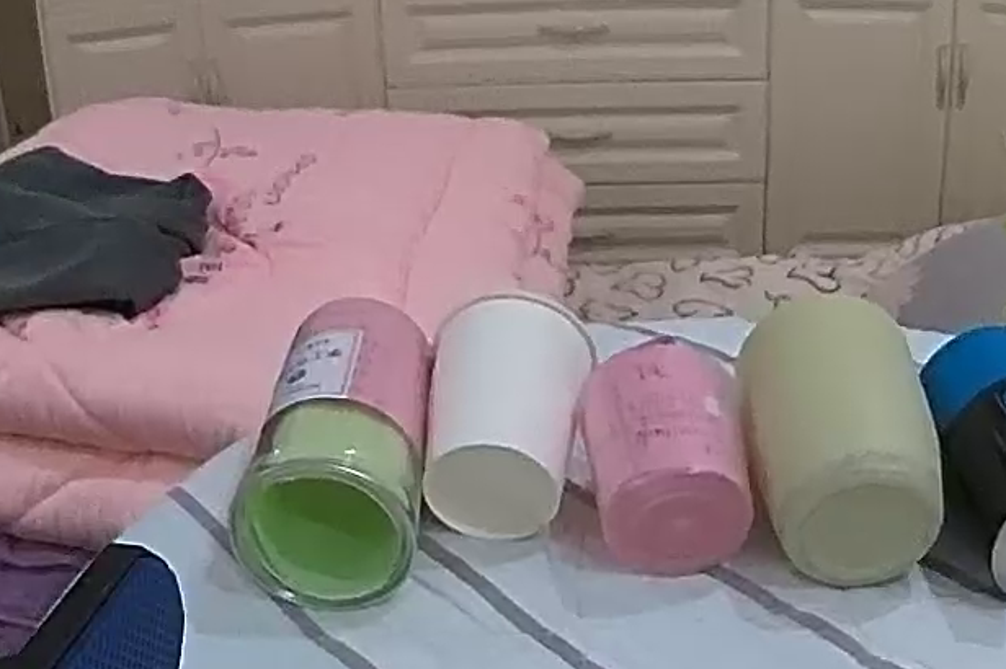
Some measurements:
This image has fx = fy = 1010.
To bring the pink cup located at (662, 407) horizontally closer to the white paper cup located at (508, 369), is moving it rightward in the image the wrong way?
yes
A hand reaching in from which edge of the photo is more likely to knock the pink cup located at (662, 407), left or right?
right
